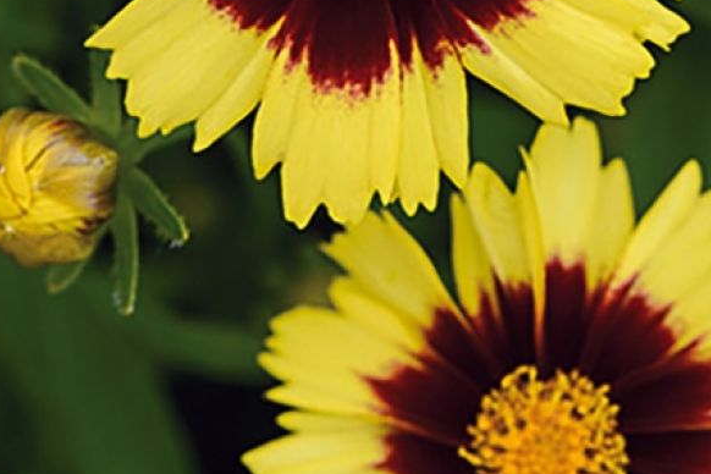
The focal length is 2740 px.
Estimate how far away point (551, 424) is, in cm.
20.6
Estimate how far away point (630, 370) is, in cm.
20.6
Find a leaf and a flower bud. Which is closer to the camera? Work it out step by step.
Leaf: pixel (67, 365), depth: about 23.6 cm
Flower bud: pixel (45, 187), depth: about 19.1 cm
Depths: 19.1 < 23.6
Closer: flower bud
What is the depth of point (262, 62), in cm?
19.2
